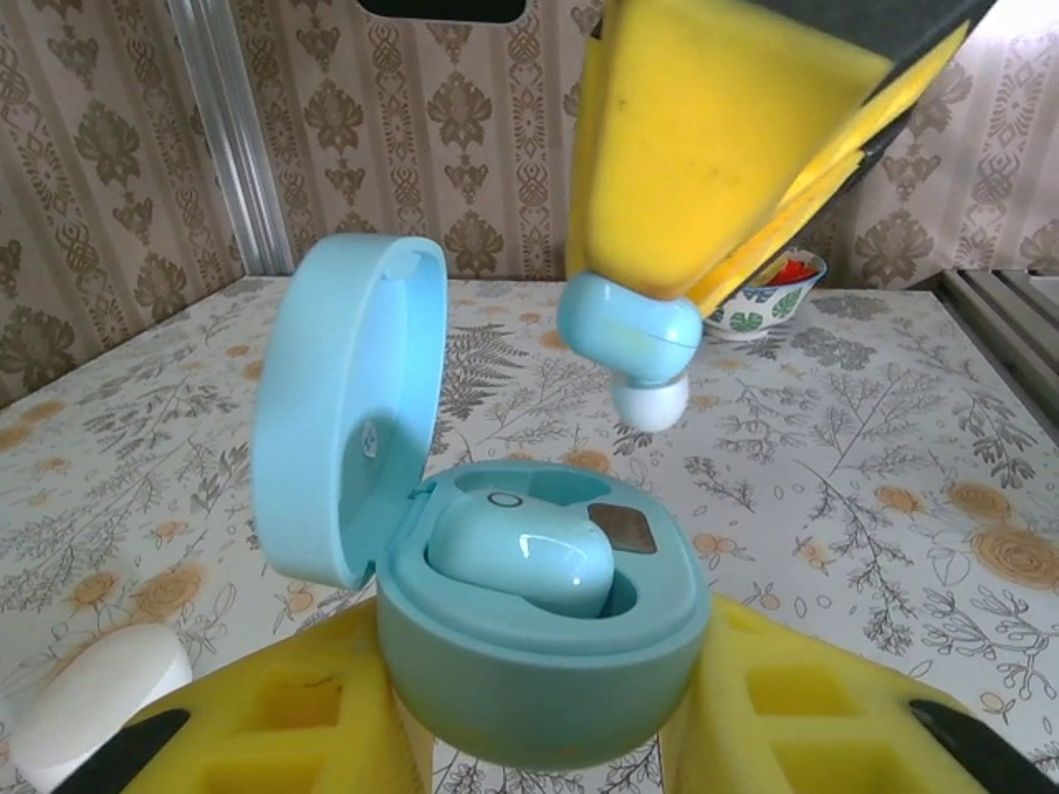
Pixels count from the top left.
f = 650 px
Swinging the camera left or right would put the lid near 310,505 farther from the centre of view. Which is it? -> right
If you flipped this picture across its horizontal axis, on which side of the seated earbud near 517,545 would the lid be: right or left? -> left
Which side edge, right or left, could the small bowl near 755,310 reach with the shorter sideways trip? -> right
